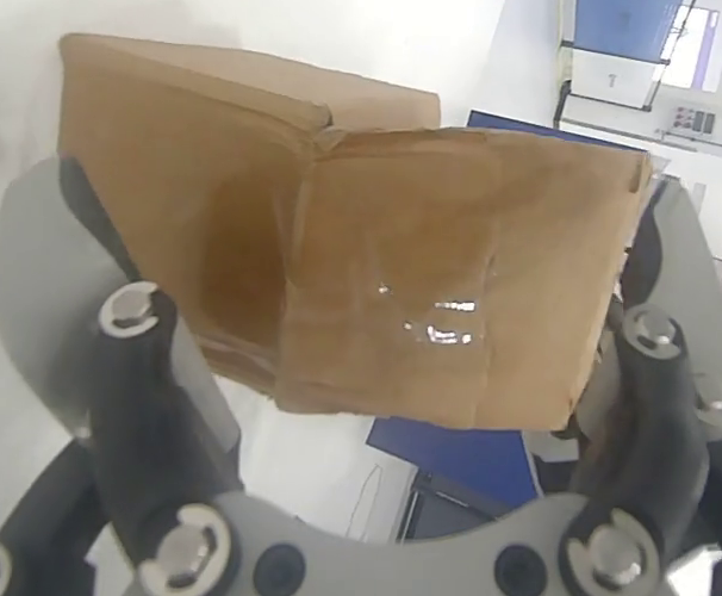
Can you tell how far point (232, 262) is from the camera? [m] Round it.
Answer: 0.13 m.
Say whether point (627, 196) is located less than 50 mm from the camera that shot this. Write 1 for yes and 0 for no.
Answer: 0
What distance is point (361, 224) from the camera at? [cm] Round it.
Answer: 11 cm.
